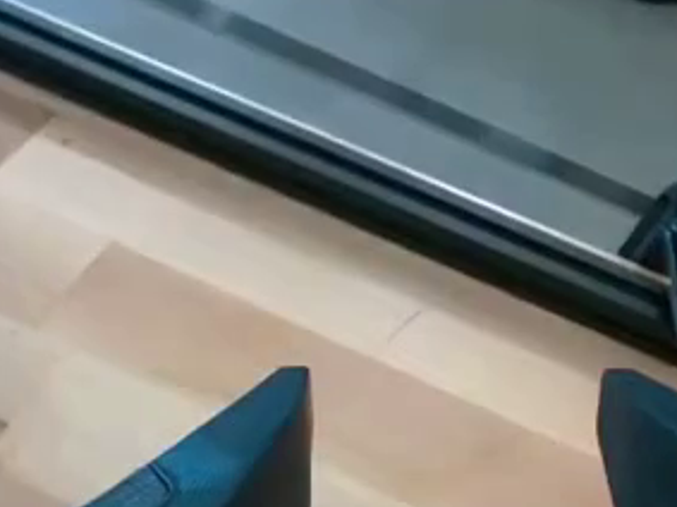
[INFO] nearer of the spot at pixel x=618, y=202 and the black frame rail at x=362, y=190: the black frame rail at x=362, y=190
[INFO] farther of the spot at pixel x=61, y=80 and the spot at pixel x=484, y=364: the spot at pixel x=61, y=80
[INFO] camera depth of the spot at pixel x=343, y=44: 178.2 cm
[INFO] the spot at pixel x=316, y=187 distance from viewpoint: 31.3 cm
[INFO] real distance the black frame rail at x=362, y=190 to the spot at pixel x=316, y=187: 2.0 cm
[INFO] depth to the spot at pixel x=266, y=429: 8.3 cm
